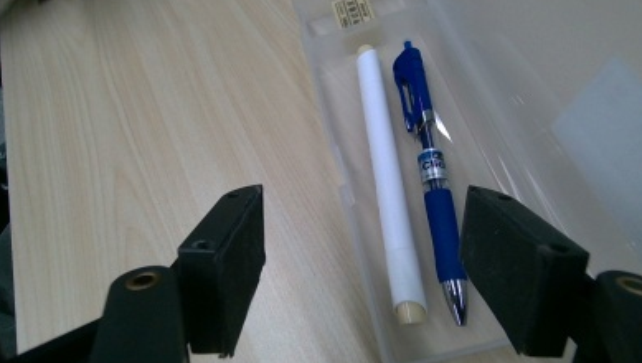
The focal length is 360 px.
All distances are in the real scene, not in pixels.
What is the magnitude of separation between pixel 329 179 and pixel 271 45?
0.360ft

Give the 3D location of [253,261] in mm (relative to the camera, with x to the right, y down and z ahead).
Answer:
(-17, 20, 90)

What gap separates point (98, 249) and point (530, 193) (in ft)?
0.710

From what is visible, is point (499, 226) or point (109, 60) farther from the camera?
point (109, 60)

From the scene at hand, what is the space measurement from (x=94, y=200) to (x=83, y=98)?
0.091 m

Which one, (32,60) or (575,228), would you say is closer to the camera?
(575,228)

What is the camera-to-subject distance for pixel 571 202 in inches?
5.85

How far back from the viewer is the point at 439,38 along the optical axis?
0.677 feet

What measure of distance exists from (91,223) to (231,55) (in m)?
0.134

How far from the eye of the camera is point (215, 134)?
0.693 feet

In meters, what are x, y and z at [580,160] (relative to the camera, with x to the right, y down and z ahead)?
(0.086, -0.007, 0.116)

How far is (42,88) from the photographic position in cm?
27.1

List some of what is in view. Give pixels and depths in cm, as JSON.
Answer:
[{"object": "blue pen", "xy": [428, 169], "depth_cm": 15.8}, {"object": "white pen", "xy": [387, 183], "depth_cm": 16.0}]

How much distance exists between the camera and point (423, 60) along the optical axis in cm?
20.2

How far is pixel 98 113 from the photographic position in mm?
244

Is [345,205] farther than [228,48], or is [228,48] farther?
[228,48]

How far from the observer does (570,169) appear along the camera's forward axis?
15.5 cm

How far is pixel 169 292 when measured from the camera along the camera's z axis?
63 mm
